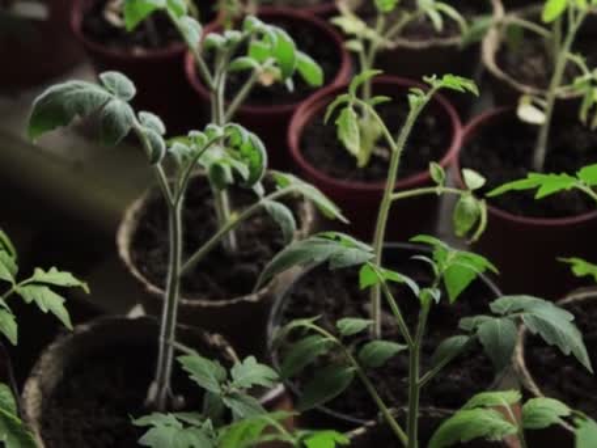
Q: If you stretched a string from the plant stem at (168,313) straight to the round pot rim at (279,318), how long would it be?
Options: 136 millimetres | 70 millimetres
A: 70 millimetres
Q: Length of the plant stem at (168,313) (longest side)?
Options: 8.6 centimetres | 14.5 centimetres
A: 8.6 centimetres
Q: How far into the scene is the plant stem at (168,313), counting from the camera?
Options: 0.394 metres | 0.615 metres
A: 0.615 metres
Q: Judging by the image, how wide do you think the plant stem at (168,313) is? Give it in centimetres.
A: 0.5 centimetres
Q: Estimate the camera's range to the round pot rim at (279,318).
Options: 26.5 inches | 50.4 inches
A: 26.5 inches
